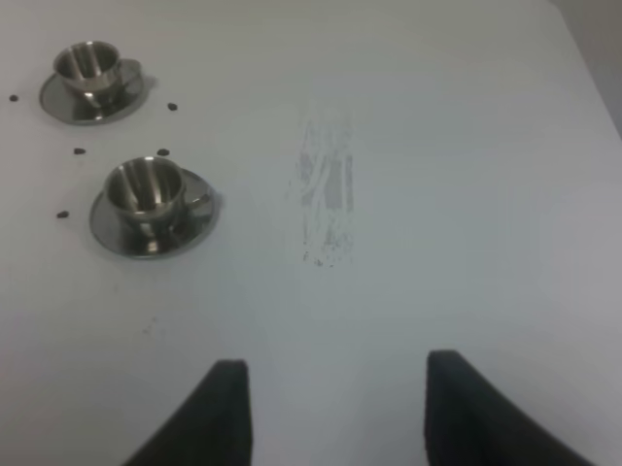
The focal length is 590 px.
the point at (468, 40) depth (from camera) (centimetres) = 61
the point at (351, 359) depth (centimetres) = 38
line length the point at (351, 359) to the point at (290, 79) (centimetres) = 30
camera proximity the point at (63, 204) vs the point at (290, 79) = point at (63, 204)
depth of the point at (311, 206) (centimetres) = 46
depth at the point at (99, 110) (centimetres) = 52
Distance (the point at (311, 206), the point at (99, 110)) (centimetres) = 21
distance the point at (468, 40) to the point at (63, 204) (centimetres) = 42
